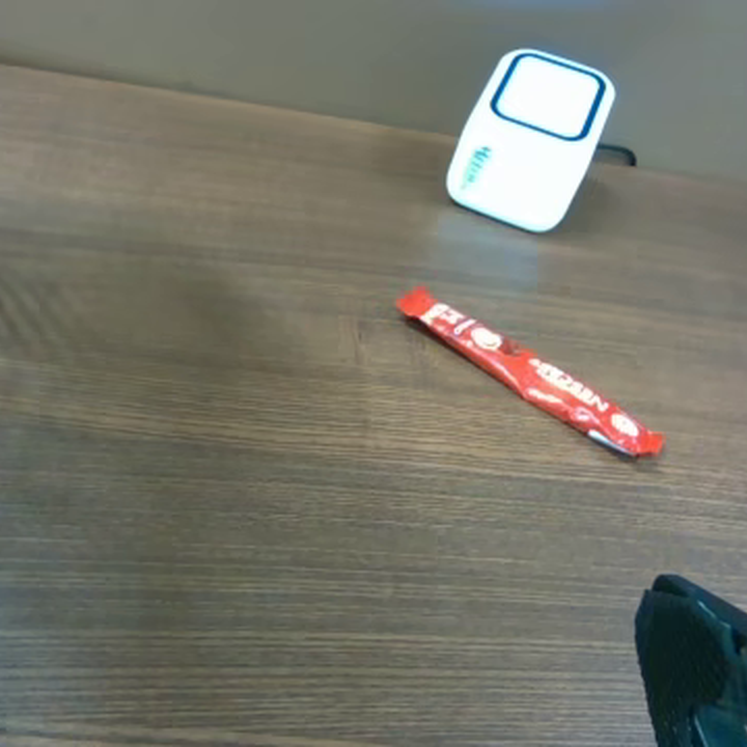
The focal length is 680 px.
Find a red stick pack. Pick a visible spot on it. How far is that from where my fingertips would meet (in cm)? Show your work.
Where the fingertips would meet: at (301, 614), depth ≈ 9.5 cm
Red stick pack: at (534, 376), depth ≈ 36.0 cm
Forward = object depth − fingertip depth = 36.0 − 9.5 = 26.5 cm
Right of the fingertips ≈ 12.2 cm
Down from the fingertips ≈ -3.3 cm
Straight-line distance = √(forward² + right² + down²) = √(26.5² + 12.2² + (-3.3)²) = 29.4 cm
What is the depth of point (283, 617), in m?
0.248
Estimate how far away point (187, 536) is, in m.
0.265
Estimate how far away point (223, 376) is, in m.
0.332
